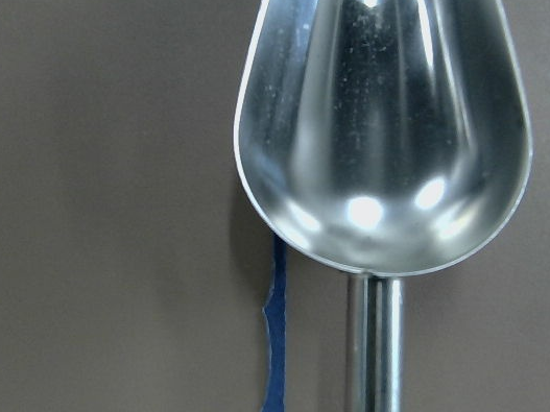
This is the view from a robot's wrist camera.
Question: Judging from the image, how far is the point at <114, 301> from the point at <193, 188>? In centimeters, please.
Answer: 5.8 cm.

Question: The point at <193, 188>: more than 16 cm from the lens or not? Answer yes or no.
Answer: Yes.

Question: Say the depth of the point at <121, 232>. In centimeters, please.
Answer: 20.5 cm.

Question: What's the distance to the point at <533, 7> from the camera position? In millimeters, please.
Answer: 200 mm.

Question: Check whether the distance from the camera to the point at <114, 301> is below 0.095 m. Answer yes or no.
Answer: No.

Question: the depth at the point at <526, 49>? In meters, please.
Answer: 0.200 m.

